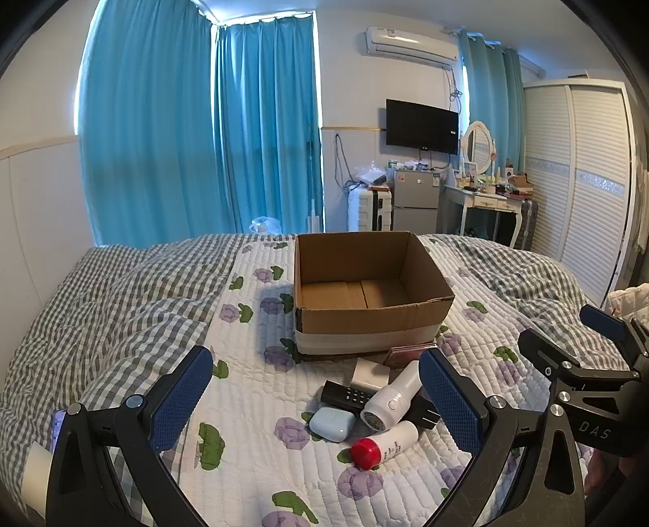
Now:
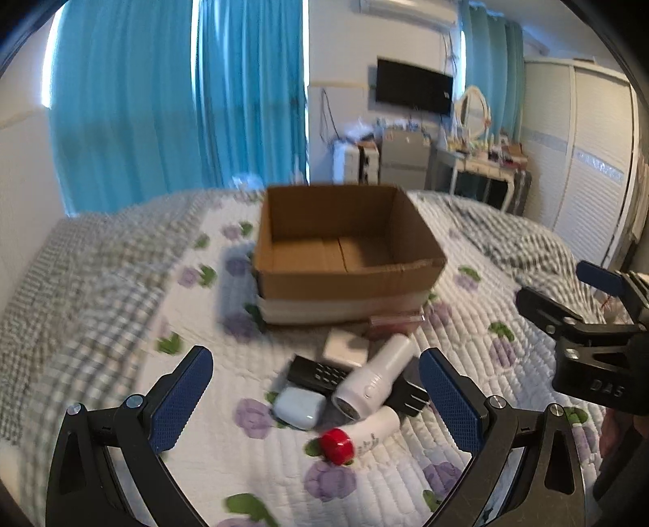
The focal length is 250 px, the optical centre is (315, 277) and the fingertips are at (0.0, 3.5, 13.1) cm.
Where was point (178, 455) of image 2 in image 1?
[232, 459]
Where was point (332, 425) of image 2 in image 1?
[360, 438]
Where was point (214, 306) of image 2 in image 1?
[253, 339]
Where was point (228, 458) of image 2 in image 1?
[272, 464]
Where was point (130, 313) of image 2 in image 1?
[180, 341]
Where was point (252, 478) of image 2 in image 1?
[292, 482]
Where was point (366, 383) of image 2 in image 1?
[389, 398]
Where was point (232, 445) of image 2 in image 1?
[274, 454]
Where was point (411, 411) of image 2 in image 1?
[428, 424]
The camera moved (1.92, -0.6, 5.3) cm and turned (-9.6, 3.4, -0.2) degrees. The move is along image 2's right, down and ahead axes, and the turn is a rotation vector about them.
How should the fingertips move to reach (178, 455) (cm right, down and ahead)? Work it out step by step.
In image 1: (232, 459)
Lens distortion: too large to triangulate
Depth by eye: about 15.8 cm
Right of the camera: about -12.4 cm
Down from the camera: about 16.3 cm
Offset = (right, down, depth) - fingertips = (-12.4, 16.3, 15.8) - (0.0, 3.5, 13.1) = (-12.4, 12.8, 2.7) cm
If I closed now, would that point be between the fingertips? no
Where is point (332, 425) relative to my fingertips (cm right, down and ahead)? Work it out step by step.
In image 1: (360, 438)
Lens distortion: too large to triangulate
Depth by eye: about 22.0 cm
Right of the camera: about 1.7 cm
Down from the camera: about 14.9 cm
Offset = (right, down, depth) - fingertips = (1.7, 14.9, 22.0) - (0.0, 3.5, 13.1) = (1.7, 11.4, 8.9) cm
If I closed now, would that point be between the fingertips? no
